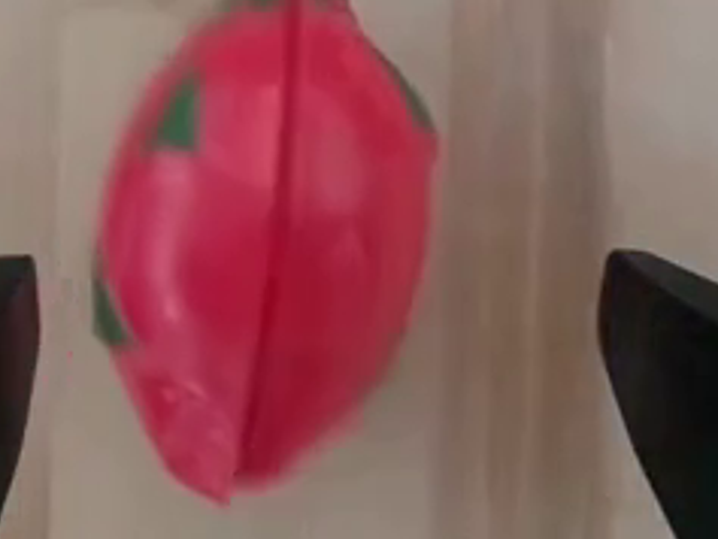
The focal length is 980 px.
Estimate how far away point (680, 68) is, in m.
0.150
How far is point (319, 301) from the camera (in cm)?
12.1
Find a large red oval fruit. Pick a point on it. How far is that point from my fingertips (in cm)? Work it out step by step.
Where the fingertips would meet: at (317, 292), depth ≈ 10.9 cm
Large red oval fruit: at (262, 231), depth ≈ 11.9 cm
Ahead = object depth − fingertip depth = 11.9 − 10.9 = 1.0 cm
Right of the fingertips ≈ -0.6 cm
Down from the fingertips ≈ -0.6 cm
Straight-line distance = √(ahead² + right² + down²) = √(1.0² + (-0.6)² + (-0.6)²) = 1.3 cm
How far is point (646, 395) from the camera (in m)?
0.095
